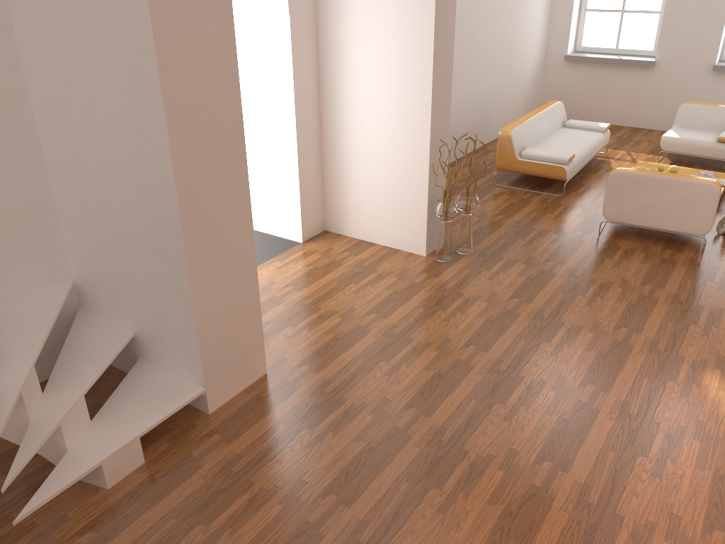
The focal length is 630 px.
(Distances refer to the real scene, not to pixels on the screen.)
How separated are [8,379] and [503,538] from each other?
2449 mm

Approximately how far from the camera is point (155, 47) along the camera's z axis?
2760mm

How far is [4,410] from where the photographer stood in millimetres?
2808

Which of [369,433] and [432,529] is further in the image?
[369,433]

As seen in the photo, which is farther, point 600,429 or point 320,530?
point 600,429

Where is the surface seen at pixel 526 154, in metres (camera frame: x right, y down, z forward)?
(1.83, -1.32, 7.02)

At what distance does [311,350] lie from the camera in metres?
4.24

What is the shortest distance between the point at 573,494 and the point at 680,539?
483 mm

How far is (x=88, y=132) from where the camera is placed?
3.28 m

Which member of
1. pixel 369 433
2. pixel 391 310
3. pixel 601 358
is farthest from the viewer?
pixel 391 310

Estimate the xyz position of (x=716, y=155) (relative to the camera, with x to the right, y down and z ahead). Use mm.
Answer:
(4295, -1412, 7610)

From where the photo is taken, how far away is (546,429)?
11.5ft

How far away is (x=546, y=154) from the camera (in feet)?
22.7

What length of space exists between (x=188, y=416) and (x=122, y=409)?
384 mm

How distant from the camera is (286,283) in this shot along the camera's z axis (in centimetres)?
513

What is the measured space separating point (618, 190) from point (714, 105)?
3.51 m

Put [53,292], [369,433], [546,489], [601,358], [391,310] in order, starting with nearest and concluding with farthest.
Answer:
[546,489]
[369,433]
[53,292]
[601,358]
[391,310]

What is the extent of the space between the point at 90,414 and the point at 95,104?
1766 mm

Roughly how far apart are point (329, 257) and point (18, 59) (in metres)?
2.88

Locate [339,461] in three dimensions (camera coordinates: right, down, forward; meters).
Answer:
(-0.12, 1.00, 3.30)

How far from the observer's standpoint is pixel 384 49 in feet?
16.6

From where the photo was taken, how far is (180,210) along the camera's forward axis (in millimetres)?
3106

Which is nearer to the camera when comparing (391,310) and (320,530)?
(320,530)
